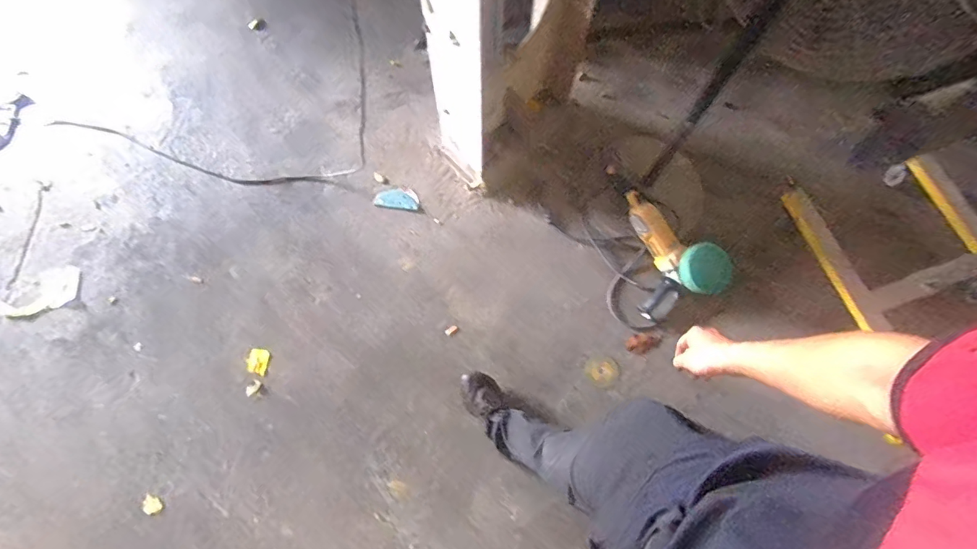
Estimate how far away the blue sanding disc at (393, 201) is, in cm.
154.9
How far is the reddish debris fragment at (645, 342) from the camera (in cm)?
141.1
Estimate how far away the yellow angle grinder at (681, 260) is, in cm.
140.5
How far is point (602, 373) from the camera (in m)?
1.388
